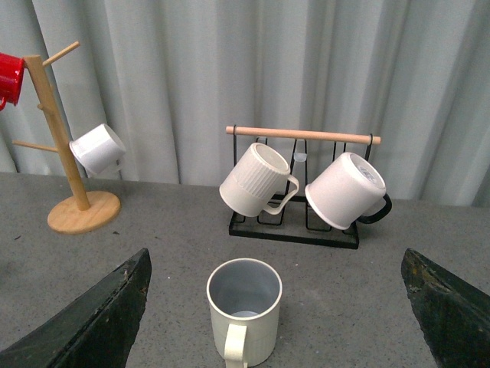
<question>Checking alignment with the cup located at (x=243, y=310): does the arm go left or right?</question>
<answer>Left</answer>
<question>How far to go forward till I'm level with the cup located at (x=243, y=310)? Round it.</question>
<answer>19 cm</answer>
